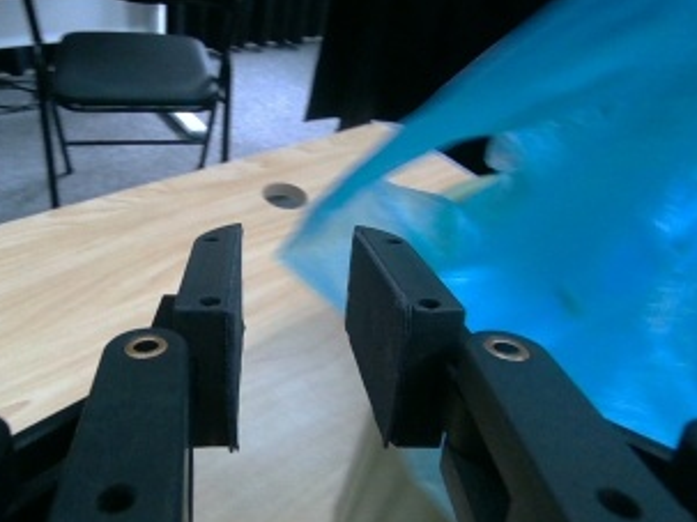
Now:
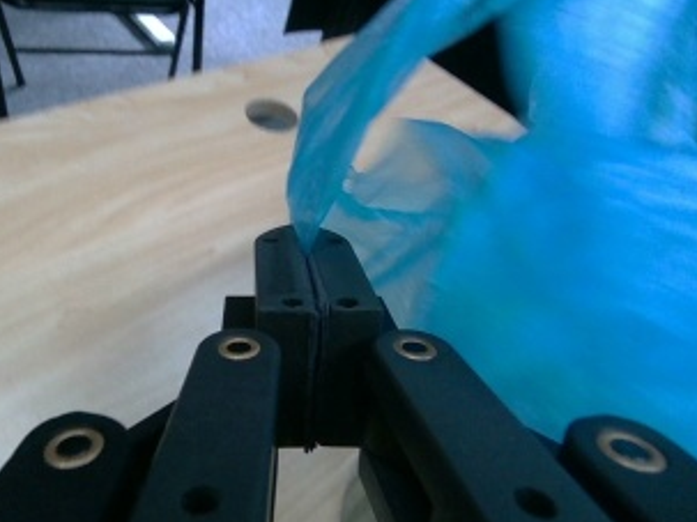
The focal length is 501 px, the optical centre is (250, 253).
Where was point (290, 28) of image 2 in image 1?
[310, 117]
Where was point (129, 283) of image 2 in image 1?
hidden
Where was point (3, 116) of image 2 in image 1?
[54, 199]
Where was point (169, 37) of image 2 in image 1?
[200, 127]
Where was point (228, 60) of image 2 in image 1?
[254, 146]
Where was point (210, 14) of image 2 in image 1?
[237, 106]
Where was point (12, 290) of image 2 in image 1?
[80, 333]
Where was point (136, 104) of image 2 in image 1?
[175, 189]
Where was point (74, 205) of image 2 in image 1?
[126, 269]
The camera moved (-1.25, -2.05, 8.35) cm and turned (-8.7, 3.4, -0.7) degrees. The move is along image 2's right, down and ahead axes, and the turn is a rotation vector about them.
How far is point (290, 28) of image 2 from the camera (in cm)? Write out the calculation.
Same point in image 1: (310, 117)
Lens distortion: small
With the camera's turn undone = (310, 117) rotated by (8.7, -3.4, 0.7) degrees = (285, 33)
Shift in x = 285 − 290 = -5 px, too small to triangulate
Depth ≈ 150.5 cm
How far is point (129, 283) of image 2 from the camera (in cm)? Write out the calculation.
Same point in image 1: hidden, so can't triangulate
Depth ≈ 31.6 cm
